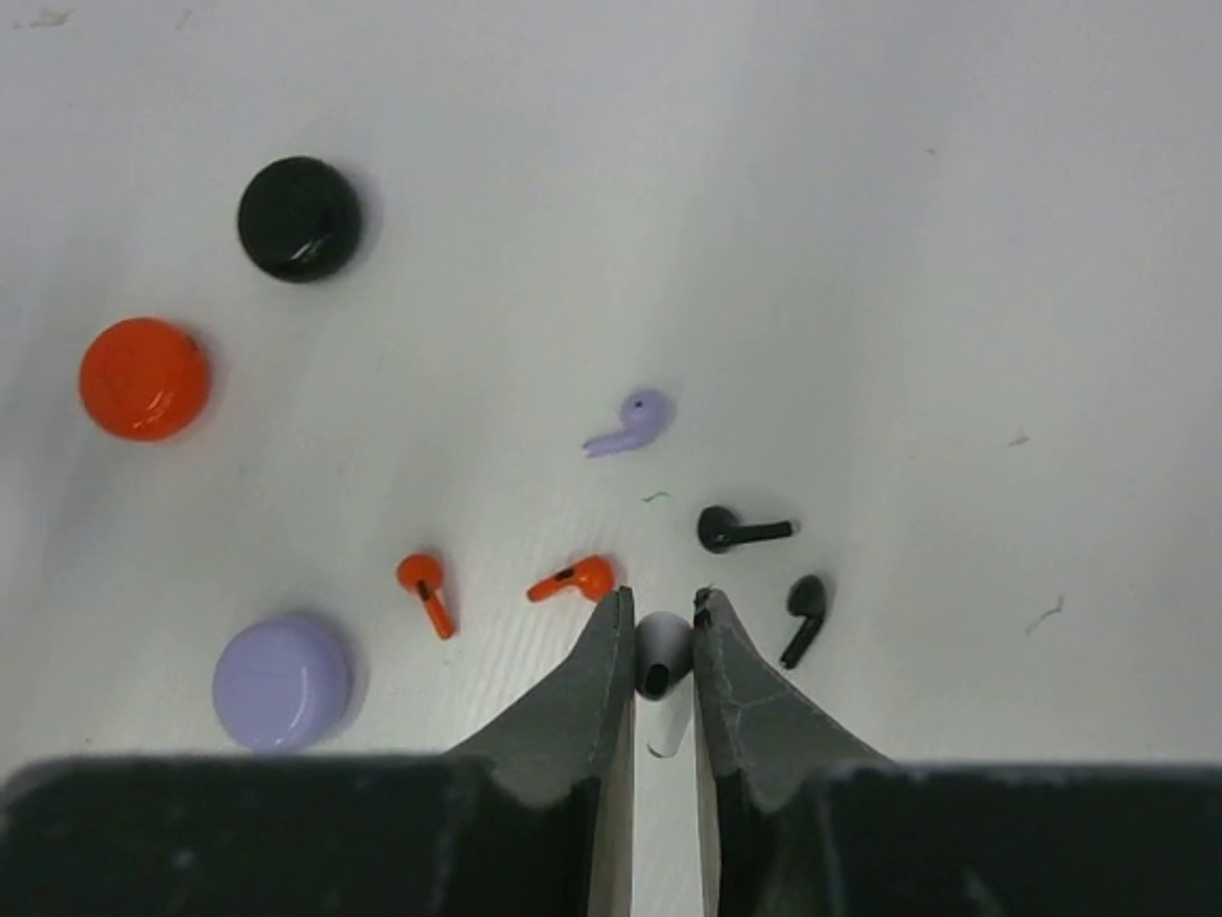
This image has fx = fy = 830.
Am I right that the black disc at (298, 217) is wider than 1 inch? Yes
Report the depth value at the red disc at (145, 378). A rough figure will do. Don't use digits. Twelve inches
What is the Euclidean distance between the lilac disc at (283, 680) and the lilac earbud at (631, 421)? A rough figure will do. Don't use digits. Six inches
